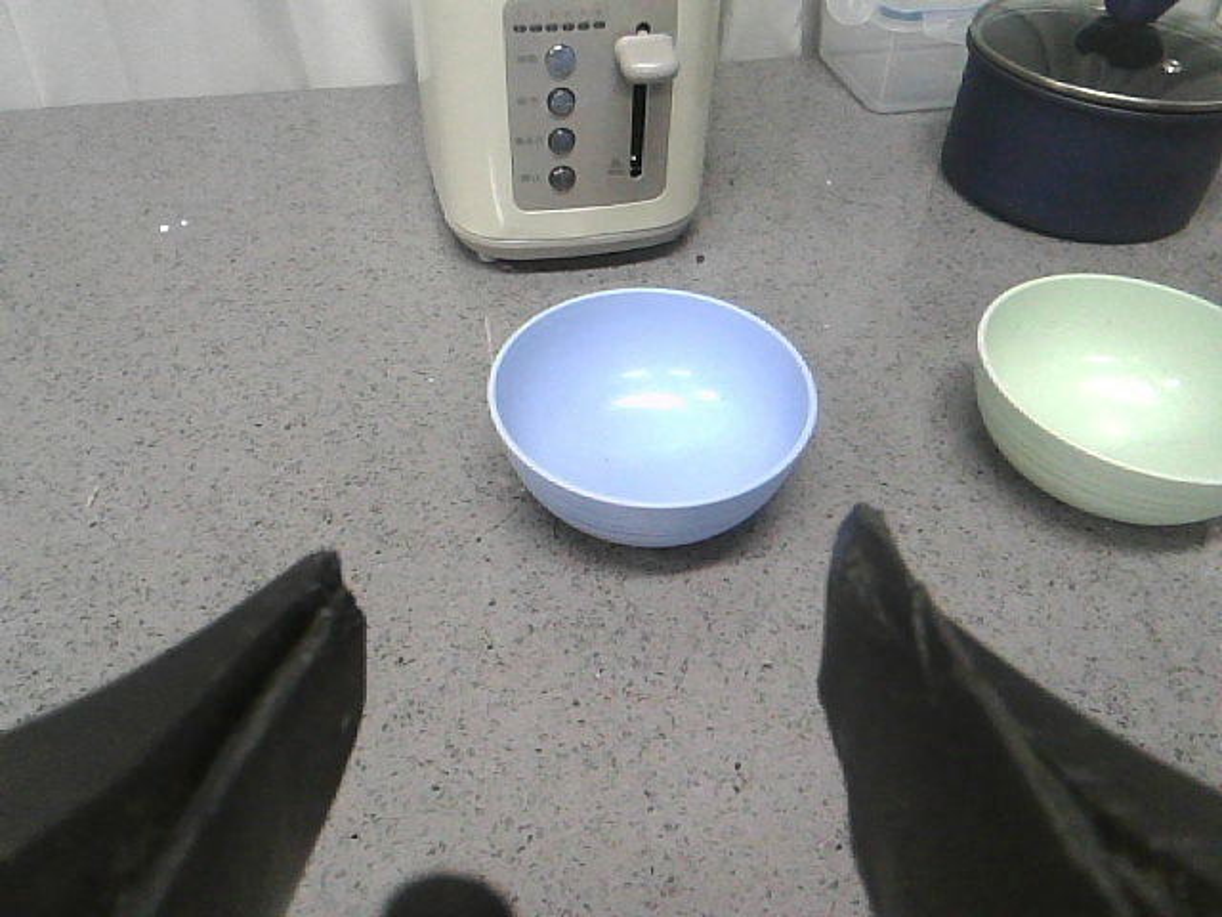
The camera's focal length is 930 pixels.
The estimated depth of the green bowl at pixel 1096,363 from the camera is 17.8 inches.
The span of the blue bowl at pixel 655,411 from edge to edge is 5.0 inches.
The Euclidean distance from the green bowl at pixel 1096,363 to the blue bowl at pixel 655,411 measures 8.4 inches.
